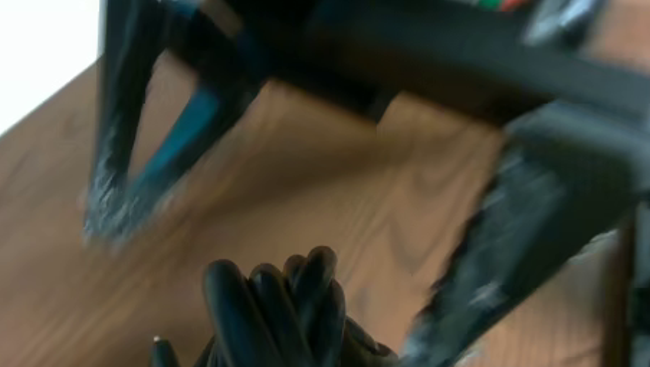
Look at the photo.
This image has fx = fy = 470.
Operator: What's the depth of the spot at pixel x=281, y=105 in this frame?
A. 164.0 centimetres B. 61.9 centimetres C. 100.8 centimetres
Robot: B
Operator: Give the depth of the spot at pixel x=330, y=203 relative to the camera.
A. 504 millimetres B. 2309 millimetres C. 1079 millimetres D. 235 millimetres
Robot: A
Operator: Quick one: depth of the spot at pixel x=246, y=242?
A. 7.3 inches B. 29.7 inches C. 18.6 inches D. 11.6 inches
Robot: C
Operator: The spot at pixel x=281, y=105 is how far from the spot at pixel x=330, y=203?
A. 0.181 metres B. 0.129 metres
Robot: A
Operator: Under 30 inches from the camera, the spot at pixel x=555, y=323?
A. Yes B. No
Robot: A
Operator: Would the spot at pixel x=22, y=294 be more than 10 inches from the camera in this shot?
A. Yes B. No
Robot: A
